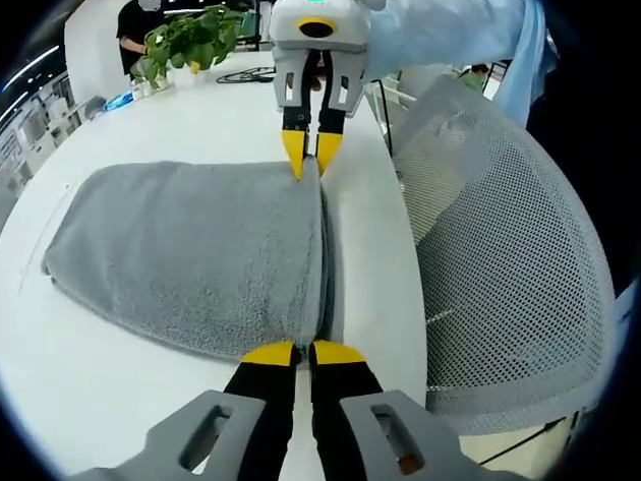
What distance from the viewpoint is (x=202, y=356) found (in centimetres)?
11.6

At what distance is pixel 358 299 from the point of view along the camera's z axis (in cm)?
16.0

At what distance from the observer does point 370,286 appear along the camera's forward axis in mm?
168

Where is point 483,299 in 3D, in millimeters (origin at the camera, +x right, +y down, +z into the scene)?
(146, 51, 146)

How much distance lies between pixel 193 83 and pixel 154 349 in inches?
31.25

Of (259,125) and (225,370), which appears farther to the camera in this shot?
(259,125)

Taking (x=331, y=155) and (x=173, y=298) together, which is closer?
(x=173, y=298)

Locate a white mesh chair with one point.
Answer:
(503, 260)

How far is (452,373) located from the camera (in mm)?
133

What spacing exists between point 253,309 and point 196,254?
2.49 inches

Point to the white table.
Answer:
[85,403]

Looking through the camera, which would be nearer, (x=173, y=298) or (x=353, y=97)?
(x=173, y=298)

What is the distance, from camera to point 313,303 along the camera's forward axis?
0.415 ft

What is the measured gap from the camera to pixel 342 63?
139 millimetres

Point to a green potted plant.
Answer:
[187,39]

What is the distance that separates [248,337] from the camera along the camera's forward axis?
11.4cm

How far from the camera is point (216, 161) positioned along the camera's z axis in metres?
0.236

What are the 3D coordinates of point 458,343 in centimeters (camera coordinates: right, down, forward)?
(12.2, 8.9, 14.5)

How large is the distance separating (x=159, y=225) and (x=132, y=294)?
66 mm

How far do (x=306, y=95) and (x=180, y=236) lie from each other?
0.536 feet
